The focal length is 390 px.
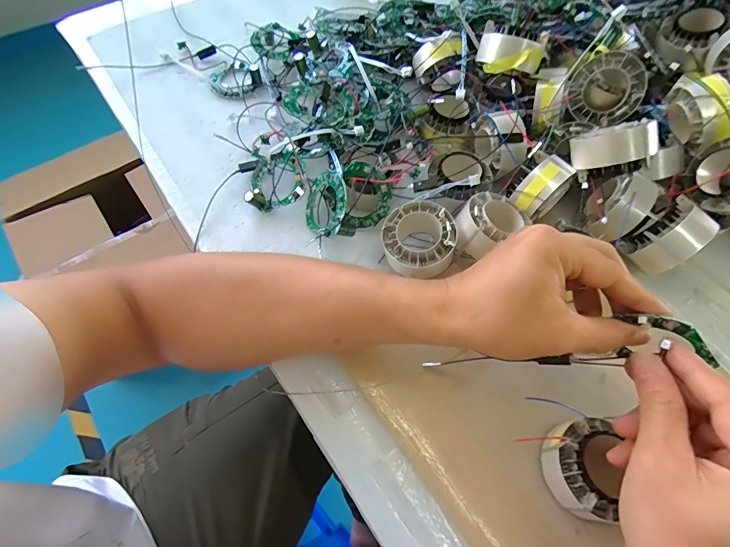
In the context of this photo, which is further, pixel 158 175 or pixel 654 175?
pixel 158 175

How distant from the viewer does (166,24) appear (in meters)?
0.531

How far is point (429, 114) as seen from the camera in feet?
1.419

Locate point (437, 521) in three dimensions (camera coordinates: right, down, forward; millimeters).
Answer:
(52, 180, 284)

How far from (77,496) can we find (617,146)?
0.505 metres

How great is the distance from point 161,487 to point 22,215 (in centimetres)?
96.0

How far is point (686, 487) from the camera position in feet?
0.628

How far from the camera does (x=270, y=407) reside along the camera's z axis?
47.4 cm

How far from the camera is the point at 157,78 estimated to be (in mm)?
495

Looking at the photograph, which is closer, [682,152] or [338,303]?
[338,303]

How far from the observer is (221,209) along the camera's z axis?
1.326ft

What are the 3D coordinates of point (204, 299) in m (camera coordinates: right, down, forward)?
(-0.120, 0.019, 0.293)

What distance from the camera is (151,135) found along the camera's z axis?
451 mm

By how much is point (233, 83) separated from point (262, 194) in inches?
7.13

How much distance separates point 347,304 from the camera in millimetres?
269

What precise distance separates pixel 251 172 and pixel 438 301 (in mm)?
269

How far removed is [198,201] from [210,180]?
0.028m

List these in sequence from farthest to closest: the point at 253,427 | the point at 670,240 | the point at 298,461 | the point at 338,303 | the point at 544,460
1. the point at 298,461
2. the point at 253,427
3. the point at 670,240
4. the point at 544,460
5. the point at 338,303

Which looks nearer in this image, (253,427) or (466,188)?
(466,188)

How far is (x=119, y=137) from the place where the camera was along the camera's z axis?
45.43 inches

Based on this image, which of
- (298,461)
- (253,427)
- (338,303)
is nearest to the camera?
(338,303)

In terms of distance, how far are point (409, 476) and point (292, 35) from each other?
0.537m

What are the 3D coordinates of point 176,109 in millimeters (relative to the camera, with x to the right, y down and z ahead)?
(-232, -202, 484)
